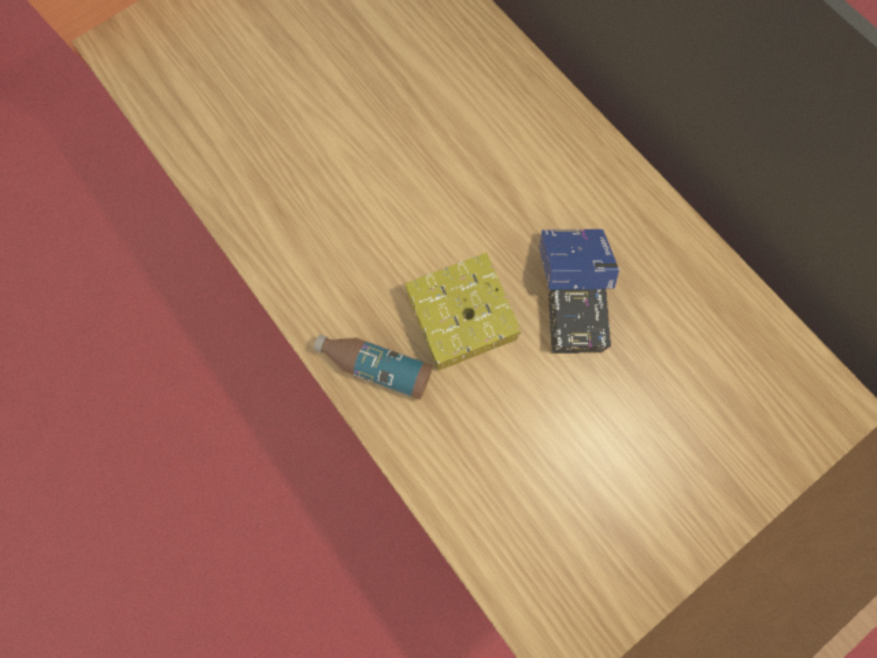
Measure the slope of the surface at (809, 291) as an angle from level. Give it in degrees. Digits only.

90

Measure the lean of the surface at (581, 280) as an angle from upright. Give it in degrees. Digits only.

34

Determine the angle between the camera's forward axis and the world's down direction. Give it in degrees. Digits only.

14

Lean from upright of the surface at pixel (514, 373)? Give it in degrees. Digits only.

90

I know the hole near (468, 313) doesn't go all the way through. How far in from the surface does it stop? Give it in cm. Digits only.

3.5

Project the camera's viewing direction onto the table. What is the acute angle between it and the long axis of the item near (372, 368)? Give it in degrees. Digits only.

66

